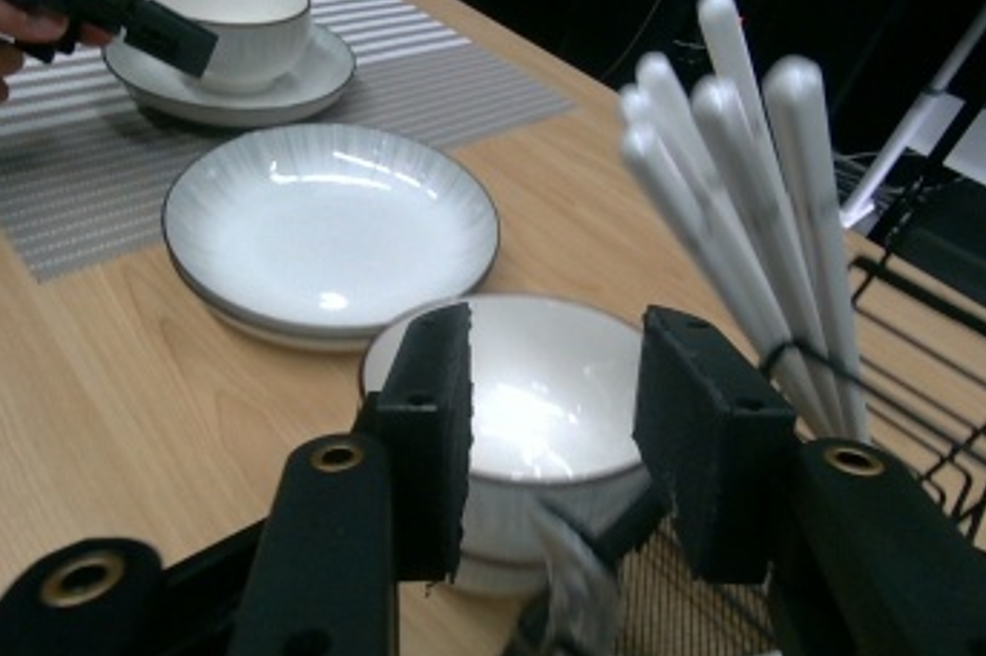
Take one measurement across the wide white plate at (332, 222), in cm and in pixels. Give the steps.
Physical size ≈ 17.3 cm
Edges: (165, 235), (495, 235)
Size in the image = 495 - 165 = 330 px
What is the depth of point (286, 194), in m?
0.387
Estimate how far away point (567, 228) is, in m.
0.443
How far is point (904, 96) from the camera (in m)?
1.584
